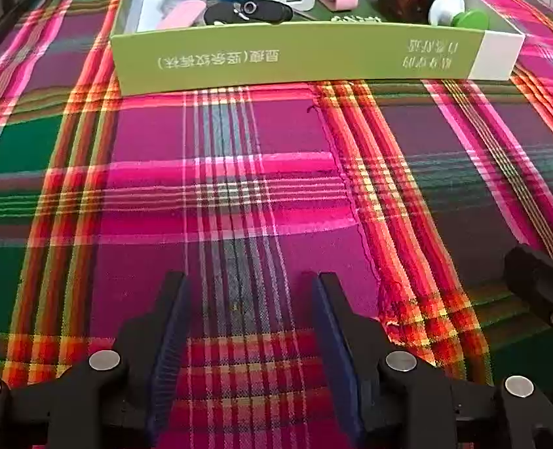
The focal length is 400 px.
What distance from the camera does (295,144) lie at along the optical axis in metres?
0.173

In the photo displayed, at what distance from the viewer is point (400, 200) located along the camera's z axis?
0.157 metres

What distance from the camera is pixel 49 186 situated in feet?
0.493

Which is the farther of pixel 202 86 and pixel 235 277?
pixel 202 86

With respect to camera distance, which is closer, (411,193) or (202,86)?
(411,193)

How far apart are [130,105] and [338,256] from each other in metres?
0.124

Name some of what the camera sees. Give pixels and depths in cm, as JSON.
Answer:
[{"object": "green box", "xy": [302, 57], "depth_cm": 18.7}, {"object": "bare plaid cloth", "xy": [249, 181], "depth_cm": 15.9}]

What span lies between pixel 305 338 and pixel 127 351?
5.8cm

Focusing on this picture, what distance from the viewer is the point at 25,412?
0.208ft

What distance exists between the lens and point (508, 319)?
0.126 metres

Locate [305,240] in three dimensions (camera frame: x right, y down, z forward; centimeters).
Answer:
(1.0, 0.6, 14.3)

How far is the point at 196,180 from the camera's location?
0.157 meters

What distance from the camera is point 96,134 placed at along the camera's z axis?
170 mm

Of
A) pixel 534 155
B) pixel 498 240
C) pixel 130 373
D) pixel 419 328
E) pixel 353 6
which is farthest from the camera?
pixel 353 6

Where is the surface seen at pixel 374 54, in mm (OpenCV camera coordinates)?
(52, -87, 192)

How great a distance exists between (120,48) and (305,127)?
94 millimetres

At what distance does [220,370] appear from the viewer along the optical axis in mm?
114

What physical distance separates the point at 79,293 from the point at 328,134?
12.3 centimetres
